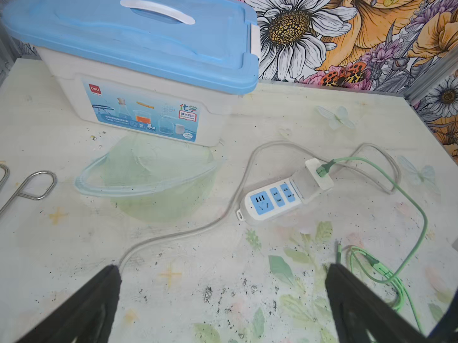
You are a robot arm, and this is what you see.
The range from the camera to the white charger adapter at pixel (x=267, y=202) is 37.3 cm.
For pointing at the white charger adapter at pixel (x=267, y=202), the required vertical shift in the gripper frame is down.
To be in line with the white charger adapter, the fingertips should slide 7.2 cm to the right.
